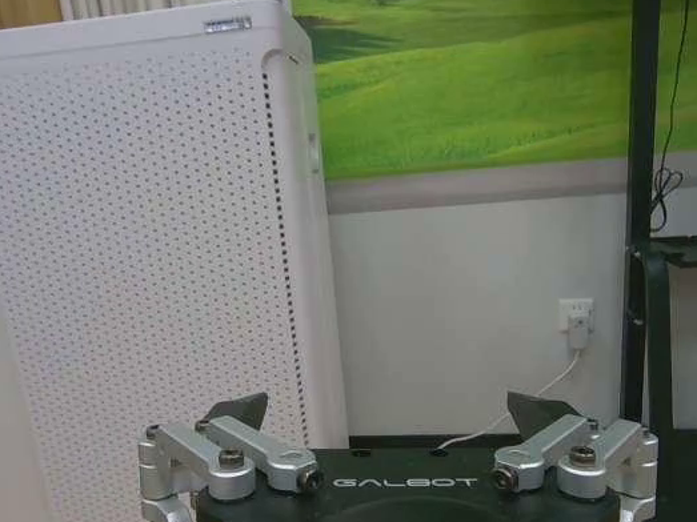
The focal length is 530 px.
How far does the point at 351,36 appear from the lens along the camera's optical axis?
125.4 centimetres

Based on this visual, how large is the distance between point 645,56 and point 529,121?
0.862 feet

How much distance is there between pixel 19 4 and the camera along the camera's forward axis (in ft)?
3.497

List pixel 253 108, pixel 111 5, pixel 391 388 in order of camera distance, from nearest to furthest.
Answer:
pixel 253 108 < pixel 111 5 < pixel 391 388

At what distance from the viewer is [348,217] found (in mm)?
1344

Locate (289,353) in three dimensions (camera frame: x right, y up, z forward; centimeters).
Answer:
(-9.6, -15.2, 86.2)

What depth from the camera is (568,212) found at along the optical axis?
1.262 m

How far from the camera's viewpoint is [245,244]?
2.730 feet

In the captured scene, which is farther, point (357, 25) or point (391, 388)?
point (391, 388)

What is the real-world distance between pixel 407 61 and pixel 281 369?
79.1 cm

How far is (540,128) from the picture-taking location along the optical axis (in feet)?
4.044

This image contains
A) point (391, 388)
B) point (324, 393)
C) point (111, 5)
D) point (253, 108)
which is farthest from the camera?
point (391, 388)

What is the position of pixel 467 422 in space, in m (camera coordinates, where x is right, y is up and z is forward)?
(0.326, -0.444, 1.415)

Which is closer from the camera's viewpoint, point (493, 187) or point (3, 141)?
point (3, 141)

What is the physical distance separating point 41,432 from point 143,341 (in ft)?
0.956

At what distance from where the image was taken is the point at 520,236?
1.290 meters

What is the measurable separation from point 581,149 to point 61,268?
1116mm

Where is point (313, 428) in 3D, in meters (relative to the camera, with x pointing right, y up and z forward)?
(-0.060, -0.290, 0.901)

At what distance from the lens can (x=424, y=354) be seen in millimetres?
1393

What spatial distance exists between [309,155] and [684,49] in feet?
2.891

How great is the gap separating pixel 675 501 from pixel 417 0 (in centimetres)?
121.9

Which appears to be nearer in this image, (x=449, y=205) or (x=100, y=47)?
(x=100, y=47)

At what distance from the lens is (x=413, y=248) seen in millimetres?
1336
